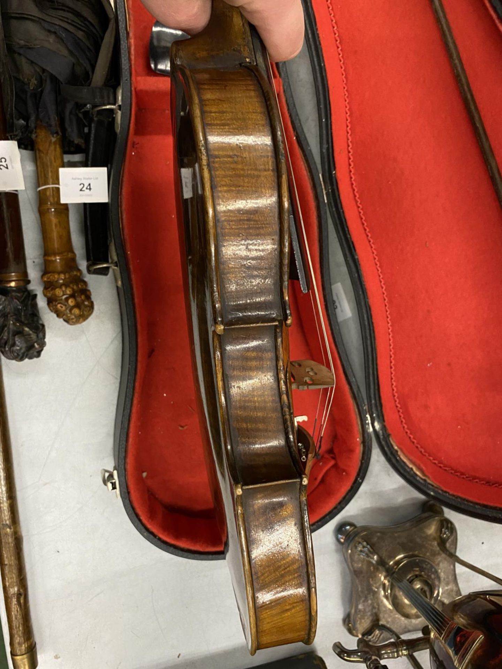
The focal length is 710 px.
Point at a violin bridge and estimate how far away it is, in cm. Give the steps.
Pixel: (310, 375)
Edge pixels: (291, 371), (334, 381)
Span in the image = sqrt((334 - 291)^2 + (381 - 371)^2) = 44 px
Real span: about 2.8 cm
Depth = focal length * real span / span in the image = 710 * 2.8 / 44 = 45.2 cm
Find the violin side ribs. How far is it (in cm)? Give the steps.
Pixel: (246, 335)
Edge pixels: (213, 7), (279, 644)
Span in the image = sqrt((279 - 213)^2 + (644 - 7)^2) = 640 px
Real span: about 34.6 cm
Depth = focal length * real span / span in the image = 710 * 34.6 / 640 = 38.4 cm
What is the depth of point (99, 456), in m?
0.61
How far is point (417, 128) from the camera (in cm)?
58.3
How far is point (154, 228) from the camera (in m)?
0.57
